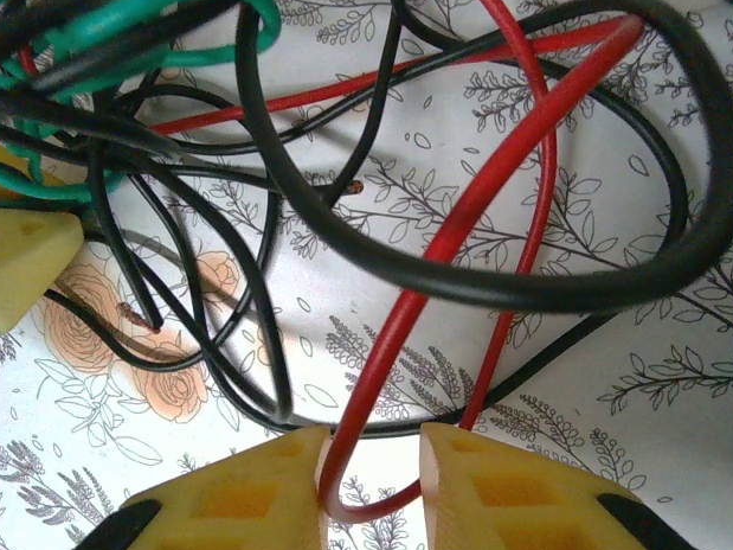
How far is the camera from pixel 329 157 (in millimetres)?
126

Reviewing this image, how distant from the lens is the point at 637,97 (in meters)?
0.101

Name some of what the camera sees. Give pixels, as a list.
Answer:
- red cable [462, 230]

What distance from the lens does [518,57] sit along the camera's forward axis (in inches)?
4.02

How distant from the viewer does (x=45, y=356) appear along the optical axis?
6.67 inches

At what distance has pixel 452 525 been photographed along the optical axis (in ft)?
0.202

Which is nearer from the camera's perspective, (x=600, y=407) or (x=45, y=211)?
(x=600, y=407)

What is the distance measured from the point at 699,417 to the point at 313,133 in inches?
4.60

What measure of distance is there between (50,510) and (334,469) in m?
0.165

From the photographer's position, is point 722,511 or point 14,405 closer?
point 722,511

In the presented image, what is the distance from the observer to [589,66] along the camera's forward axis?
0.242 ft

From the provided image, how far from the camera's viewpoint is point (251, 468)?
0.242 feet

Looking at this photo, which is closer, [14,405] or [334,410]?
[334,410]

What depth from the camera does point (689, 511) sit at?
105 mm

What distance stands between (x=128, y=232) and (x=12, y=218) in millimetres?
31

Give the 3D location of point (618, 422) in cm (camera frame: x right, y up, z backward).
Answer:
(6.0, -3.5, -10.8)

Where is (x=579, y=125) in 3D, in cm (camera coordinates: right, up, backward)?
(4.9, 3.4, -10.5)

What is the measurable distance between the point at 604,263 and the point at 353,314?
6.4 centimetres
